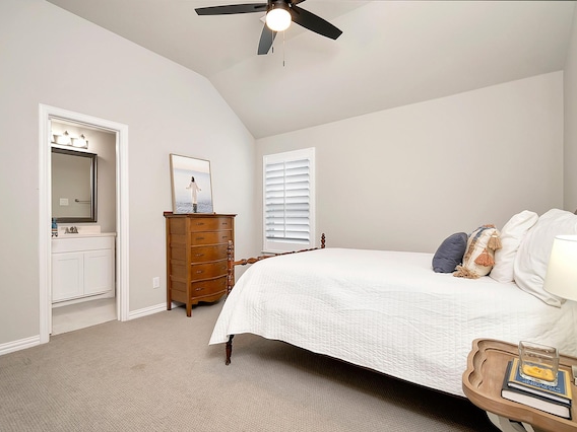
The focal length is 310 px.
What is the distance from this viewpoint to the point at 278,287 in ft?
7.07

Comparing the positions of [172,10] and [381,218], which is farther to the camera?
[381,218]

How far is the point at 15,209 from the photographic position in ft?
8.01

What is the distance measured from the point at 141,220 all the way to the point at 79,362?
1.51 metres

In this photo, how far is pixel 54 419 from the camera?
161 cm

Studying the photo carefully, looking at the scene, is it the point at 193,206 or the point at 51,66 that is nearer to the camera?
the point at 51,66

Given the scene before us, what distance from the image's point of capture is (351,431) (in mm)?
1576

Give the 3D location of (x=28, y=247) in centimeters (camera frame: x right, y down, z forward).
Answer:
(-217, 27, 252)

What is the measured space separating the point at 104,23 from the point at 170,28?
0.62m

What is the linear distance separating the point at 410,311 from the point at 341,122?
275 cm

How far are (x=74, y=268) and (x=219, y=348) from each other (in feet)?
7.85

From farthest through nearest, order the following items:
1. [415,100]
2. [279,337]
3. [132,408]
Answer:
[415,100], [279,337], [132,408]

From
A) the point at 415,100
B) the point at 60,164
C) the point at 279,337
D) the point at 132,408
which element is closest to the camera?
the point at 132,408

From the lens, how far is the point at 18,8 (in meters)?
2.44

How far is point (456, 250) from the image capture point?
198 centimetres

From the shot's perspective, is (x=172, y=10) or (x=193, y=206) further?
(x=193, y=206)

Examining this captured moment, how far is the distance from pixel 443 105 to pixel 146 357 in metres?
3.48

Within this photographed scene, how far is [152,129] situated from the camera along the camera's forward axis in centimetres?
345

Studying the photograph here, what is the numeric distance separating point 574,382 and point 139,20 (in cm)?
378

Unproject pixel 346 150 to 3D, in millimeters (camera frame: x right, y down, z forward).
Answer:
(705, -800, 3843)

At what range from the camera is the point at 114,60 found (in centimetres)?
310

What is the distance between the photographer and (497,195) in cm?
290

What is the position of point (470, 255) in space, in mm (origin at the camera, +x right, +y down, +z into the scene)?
(1066, 229, 1881)
